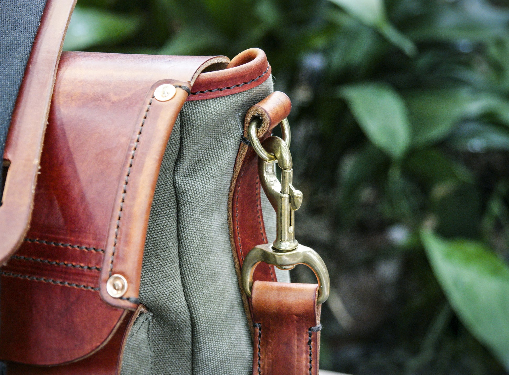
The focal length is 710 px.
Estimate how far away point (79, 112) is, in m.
0.283
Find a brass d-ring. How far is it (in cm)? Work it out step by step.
Pixel: (286, 264)
Opposite edges: (244, 259), (328, 272)
Size in the image = √((328 - 244)² + (272 - 259)²) = 85 px
Physical size ≈ 3.6 cm
Depth = focal length × physical size / size in the image = 710 × 3.6 / 85 = 30.1 cm
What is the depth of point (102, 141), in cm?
27.5
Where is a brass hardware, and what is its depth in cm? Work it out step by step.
Pixel: (284, 214)
Opposite edges: (258, 121), (319, 302)
Size in the image = √((319 - 258)² + (302 - 121)²) = 191 px
Physical size ≈ 8.2 cm
Depth = focal length × physical size / size in the image = 710 × 8.2 / 191 = 30.5 cm
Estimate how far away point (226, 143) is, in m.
0.303
